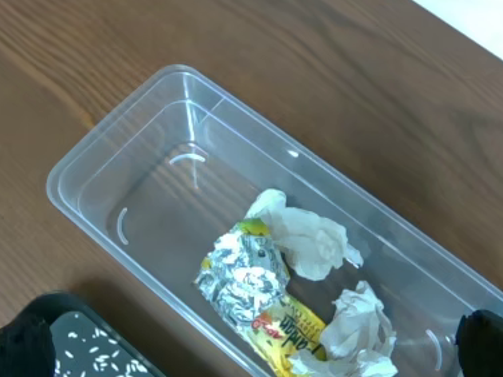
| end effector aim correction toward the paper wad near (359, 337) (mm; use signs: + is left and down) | -78, +169 |
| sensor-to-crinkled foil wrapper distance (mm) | 315 |
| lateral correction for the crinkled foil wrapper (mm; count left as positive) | +7 |
